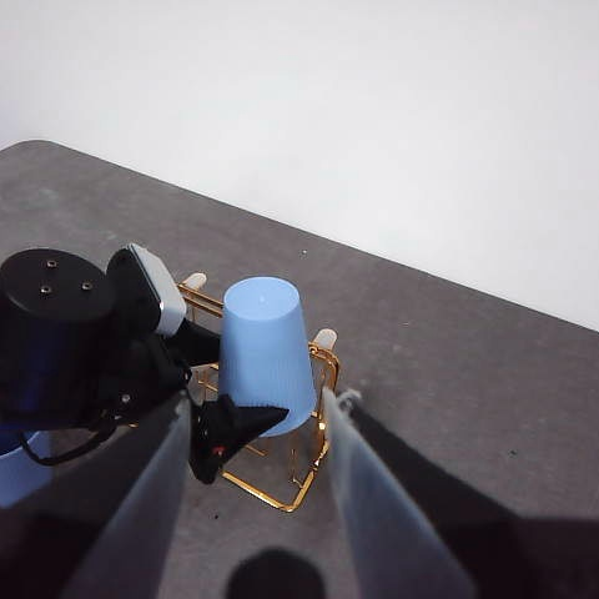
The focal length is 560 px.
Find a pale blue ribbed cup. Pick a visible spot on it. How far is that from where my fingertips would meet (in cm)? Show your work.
Where the fingertips would meet: at (267, 406), depth ≈ 13.4 cm
Pale blue ribbed cup: at (265, 361), depth ≈ 34.4 cm
Ahead = object depth - fingertip depth = 34.4 - 13.4 = 21.0 cm
Right of the fingertips ≈ -0.2 cm
Down from the fingertips ≈ 1.3 cm
Distance = √(ahead² + right² + down²) = √(21.0² + (-0.2)² + 1.3²) = 21.0 cm
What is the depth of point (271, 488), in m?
0.588
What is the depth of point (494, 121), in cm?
73.5
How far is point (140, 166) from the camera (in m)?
1.052
